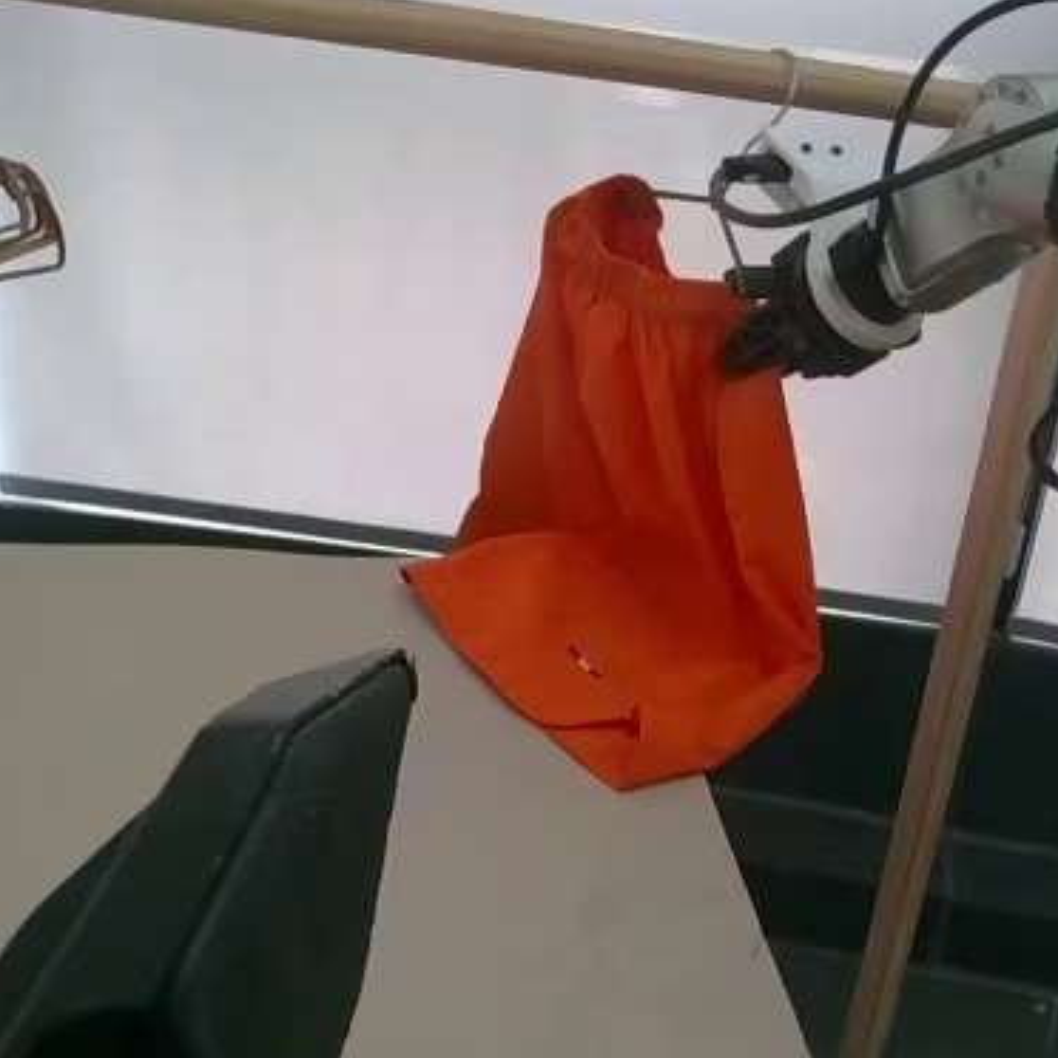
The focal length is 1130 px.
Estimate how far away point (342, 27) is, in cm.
60.9
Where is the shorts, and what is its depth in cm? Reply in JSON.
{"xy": [638, 484], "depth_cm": 62.0}
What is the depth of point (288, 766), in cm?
7.7
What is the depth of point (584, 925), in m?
0.401
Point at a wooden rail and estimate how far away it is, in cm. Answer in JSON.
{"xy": [337, 18], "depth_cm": 60.5}
